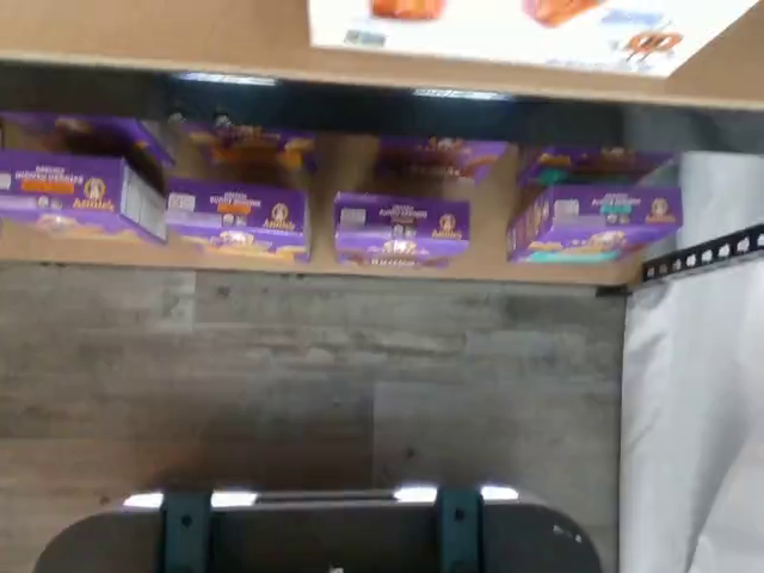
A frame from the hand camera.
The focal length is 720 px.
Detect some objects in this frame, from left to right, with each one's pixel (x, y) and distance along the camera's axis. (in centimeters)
1. purple snack box: [60, 195]; 71.2 cm
2. purple snack box: [147, 136]; 80.4 cm
3. purple snack box: [254, 147]; 84.8 cm
4. purple snack box: [258, 221]; 72.9 cm
5. purple snack box: [380, 230]; 73.8 cm
6. purple snack box: [398, 155]; 85.3 cm
7. purple snack box: [553, 165]; 87.2 cm
8. purple snack box: [567, 223]; 75.1 cm
9. white cardboard box: [639, 37]; 25.4 cm
10. white curtain: [692, 499]; 97.5 cm

